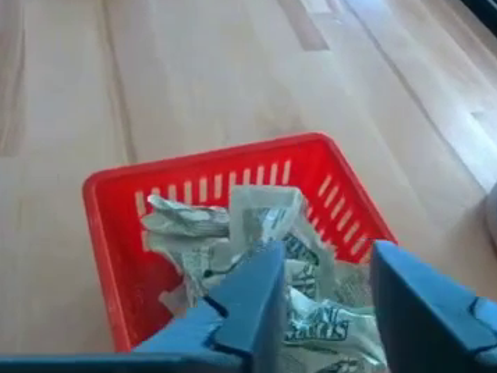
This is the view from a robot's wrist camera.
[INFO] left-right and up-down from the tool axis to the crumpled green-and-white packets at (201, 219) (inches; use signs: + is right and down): (-2.0, 0.9)
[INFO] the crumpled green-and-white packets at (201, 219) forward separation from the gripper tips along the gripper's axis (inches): 3.0
